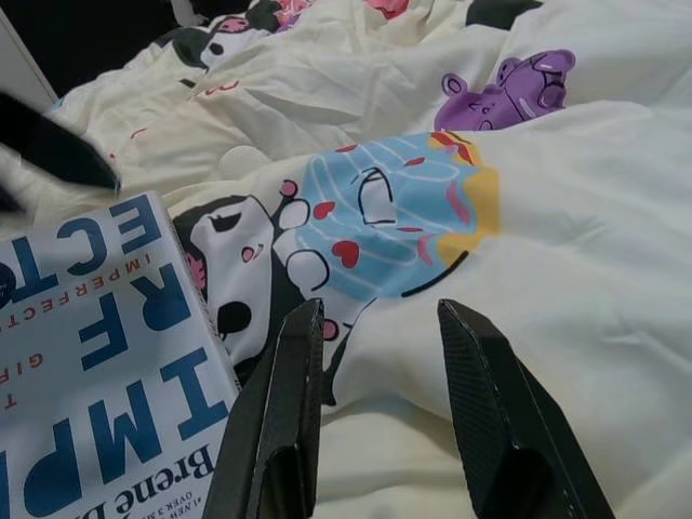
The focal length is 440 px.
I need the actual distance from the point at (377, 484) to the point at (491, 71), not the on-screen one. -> about 290 mm
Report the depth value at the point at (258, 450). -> about 67 mm
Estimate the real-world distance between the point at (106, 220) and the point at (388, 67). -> about 224 mm
